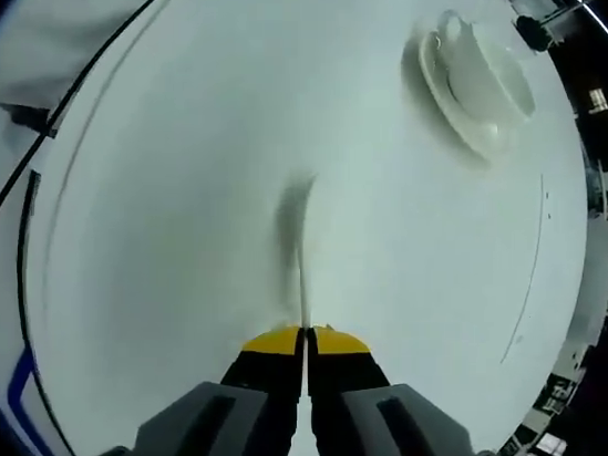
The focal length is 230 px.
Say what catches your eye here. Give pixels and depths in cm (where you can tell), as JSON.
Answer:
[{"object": "white spoon", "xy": [298, 239], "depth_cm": 14.6}, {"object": "cup", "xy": [485, 66]}, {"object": "table", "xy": [167, 172], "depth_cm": 13.0}]

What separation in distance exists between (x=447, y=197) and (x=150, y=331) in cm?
25.3

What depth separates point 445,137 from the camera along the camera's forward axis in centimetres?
17.0

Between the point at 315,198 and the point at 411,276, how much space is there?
0.094m

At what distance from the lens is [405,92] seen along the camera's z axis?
16.3 centimetres

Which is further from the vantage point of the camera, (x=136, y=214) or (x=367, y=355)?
(x=136, y=214)

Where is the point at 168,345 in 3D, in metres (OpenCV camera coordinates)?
(-0.094, 0.084, 0.129)

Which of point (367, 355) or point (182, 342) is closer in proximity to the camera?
point (367, 355)

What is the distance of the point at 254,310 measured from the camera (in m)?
0.141

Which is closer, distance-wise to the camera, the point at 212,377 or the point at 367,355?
the point at 367,355

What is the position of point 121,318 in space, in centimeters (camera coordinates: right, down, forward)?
(-13.2, 6.8, 12.2)

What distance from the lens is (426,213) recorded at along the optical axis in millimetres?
165

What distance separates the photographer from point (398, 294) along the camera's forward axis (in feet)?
0.526

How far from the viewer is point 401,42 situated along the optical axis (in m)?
0.165

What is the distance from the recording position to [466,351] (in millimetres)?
180

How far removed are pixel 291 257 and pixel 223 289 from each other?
48mm

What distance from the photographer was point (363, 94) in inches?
6.11

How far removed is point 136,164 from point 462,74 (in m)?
0.261
